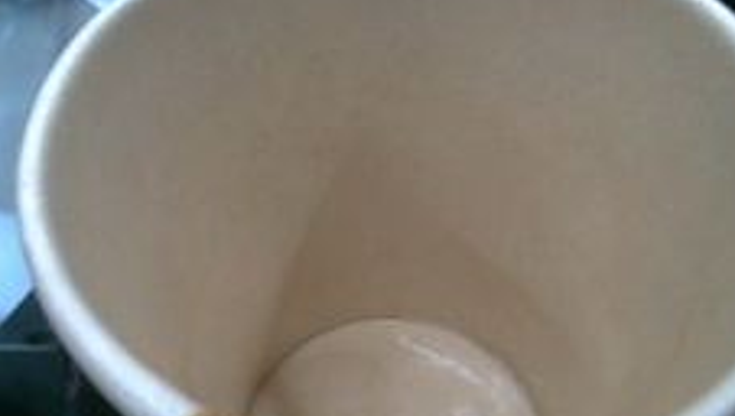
front-most of the surface at 151,151, the tan paper cup at 430,238	surface at 151,151
farther from camera (the surface at 294,359 vs the surface at 200,69)	surface at 294,359
the surface at 606,391 camera range (centimetres)	10.3
depth reading for the surface at 190,138 (centimetres)	9.1
